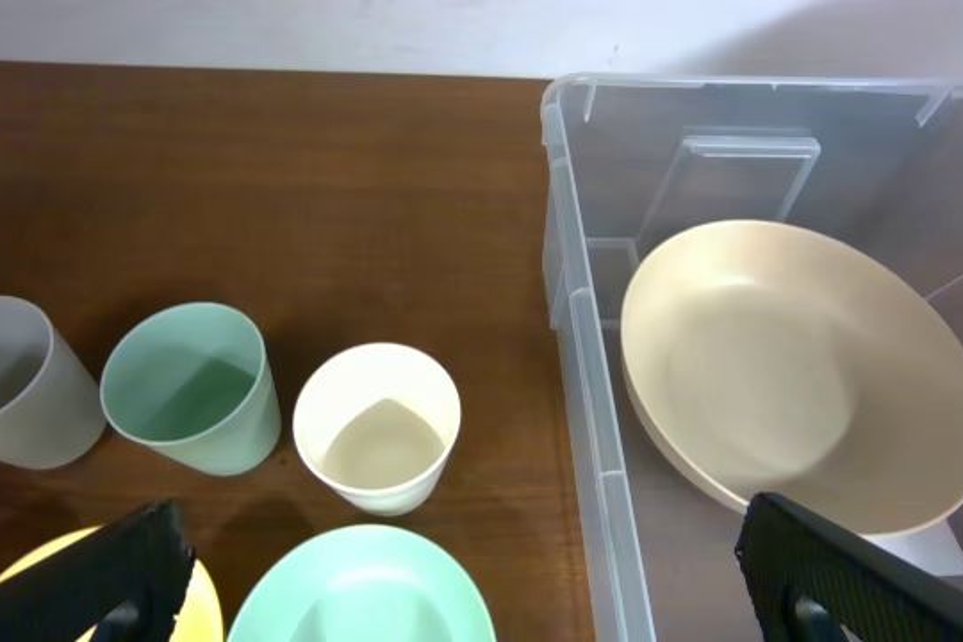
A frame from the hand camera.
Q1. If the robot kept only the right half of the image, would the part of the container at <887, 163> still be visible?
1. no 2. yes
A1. 2

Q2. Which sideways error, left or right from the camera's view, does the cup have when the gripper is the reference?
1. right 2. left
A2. 2

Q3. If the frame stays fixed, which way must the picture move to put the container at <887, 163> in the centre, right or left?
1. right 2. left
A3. 2

